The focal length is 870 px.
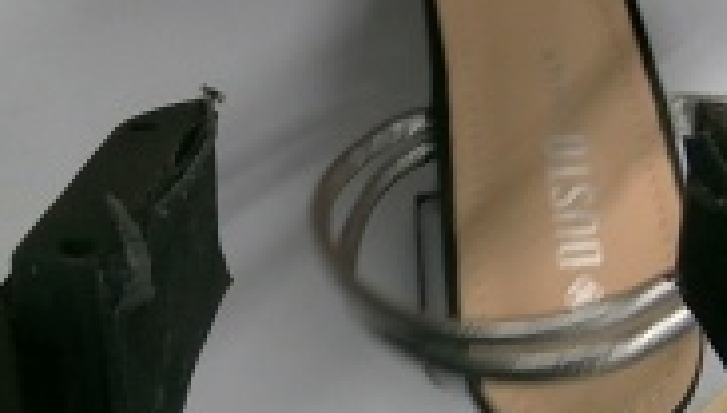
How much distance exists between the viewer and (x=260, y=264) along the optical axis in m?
0.22

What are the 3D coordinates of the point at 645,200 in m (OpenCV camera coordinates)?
(0.058, -0.001, 0.175)

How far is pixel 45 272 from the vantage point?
0.235ft

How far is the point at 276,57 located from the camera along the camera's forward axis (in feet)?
0.72

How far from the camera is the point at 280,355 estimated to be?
0.22 meters

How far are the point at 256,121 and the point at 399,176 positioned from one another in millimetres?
39

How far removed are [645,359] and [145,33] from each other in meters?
0.14

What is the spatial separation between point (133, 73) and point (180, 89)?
0.041 feet

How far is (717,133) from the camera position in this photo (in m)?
0.10

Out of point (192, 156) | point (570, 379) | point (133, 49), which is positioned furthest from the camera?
point (133, 49)

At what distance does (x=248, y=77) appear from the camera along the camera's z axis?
218 mm

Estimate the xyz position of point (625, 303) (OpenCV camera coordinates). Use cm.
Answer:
(5.1, 1.9, 17.0)

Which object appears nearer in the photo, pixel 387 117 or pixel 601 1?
pixel 601 1

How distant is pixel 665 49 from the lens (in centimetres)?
22.6

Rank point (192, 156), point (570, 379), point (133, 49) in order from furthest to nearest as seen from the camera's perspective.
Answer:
point (133, 49)
point (570, 379)
point (192, 156)

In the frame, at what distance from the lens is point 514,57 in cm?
18.2

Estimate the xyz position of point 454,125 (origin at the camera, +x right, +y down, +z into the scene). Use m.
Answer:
(0.019, -0.017, 0.179)

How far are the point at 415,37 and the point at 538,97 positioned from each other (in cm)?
5.2

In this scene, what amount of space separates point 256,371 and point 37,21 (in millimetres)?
103

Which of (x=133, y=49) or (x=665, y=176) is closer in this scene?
(x=665, y=176)

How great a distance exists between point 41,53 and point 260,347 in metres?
0.09

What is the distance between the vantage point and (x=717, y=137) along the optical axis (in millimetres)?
95
